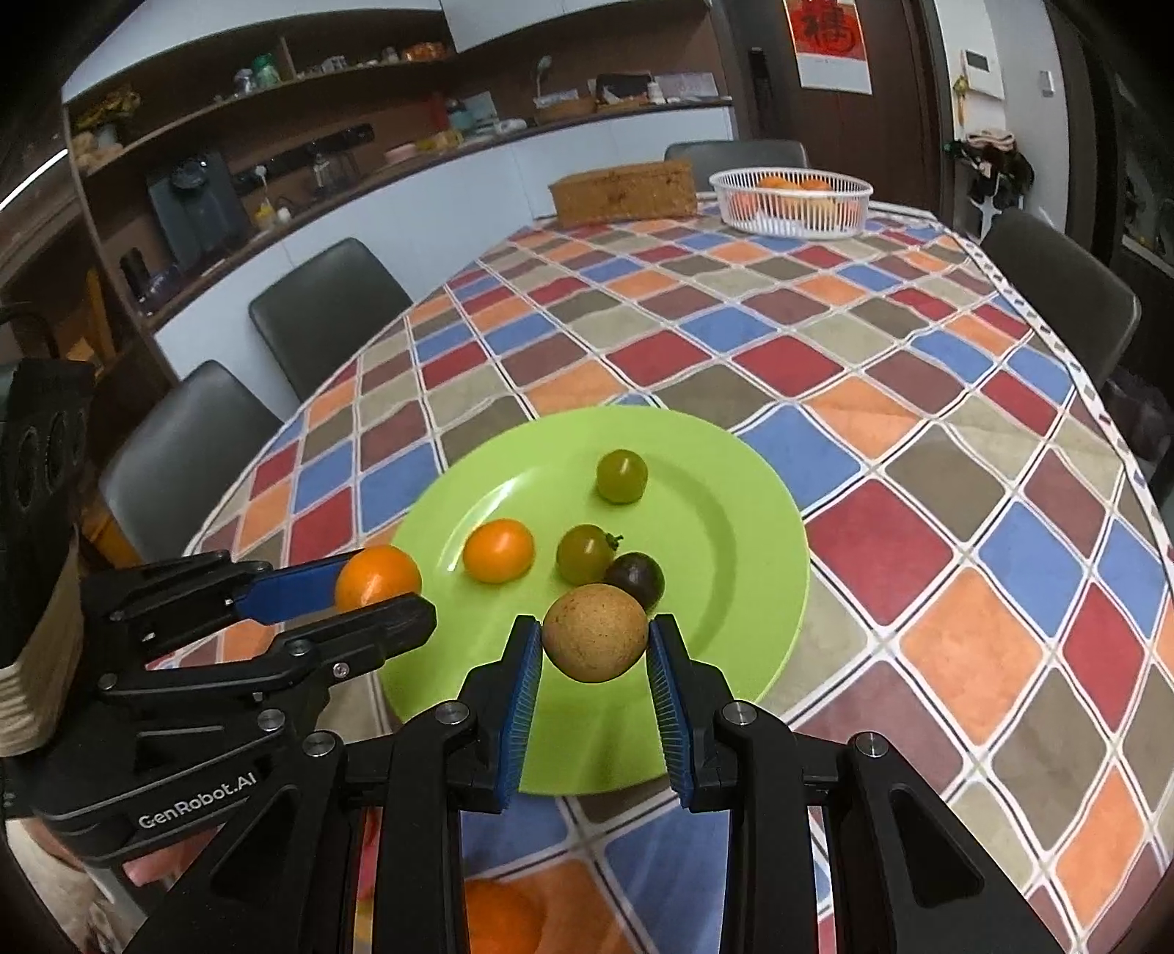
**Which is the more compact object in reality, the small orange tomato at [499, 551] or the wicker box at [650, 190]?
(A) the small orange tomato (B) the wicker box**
A

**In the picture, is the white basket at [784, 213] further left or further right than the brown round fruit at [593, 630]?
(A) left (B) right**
B

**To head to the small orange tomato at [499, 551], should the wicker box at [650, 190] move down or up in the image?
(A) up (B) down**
B

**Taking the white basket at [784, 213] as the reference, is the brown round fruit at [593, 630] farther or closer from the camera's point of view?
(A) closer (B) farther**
A

